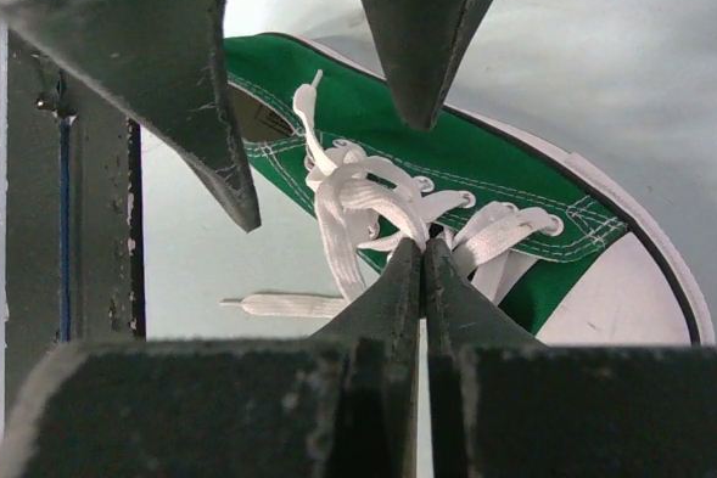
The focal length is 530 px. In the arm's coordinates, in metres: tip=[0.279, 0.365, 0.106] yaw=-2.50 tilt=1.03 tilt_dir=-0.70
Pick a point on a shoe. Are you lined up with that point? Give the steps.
Shoe: at (565, 253)
Spot straight below the gripper: (467, 247)
Gap right in the picture ≈ 0.033 m
Gap up in the picture ≈ -0.002 m
Picture right, in the arm's axes = (cos(yaw), sin(yaw)) = (cos(-2.50), sin(-2.50)) = (-0.801, -0.598)
Picture up, in the arm's axes = (-sin(yaw), cos(yaw)) = (0.598, -0.801)
Move = gap right · picture right + gap up · picture up = 0.033 · (-0.801, -0.598) + (-0.002) · (0.598, -0.801) = (-0.028, -0.018) m
Goal = tip + move = (0.279, 0.365) + (-0.028, -0.018) = (0.251, 0.347) m
Length of the move = √((-0.028)² + (-0.018)²) = 0.033 m
Lined up (within 0.02 m)? 0.033 ≥ 0.02, so no
